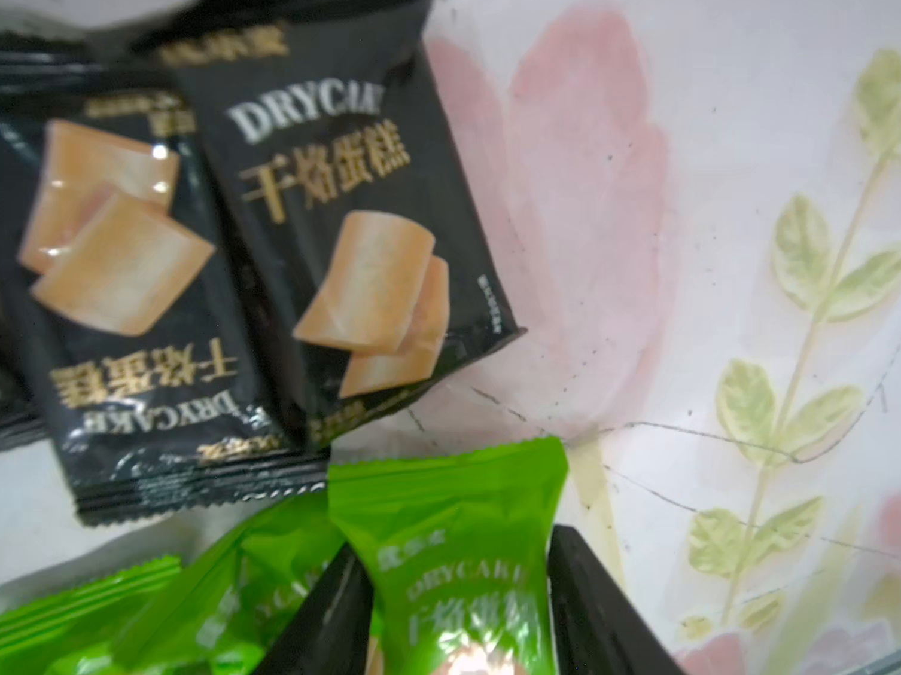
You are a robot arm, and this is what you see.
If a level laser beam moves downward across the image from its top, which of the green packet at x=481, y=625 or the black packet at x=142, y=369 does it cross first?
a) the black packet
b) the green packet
a) the black packet
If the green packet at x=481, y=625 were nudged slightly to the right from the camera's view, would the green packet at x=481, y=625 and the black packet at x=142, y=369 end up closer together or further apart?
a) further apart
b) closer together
a) further apart
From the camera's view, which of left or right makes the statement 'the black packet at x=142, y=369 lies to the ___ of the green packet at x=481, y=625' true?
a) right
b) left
b) left
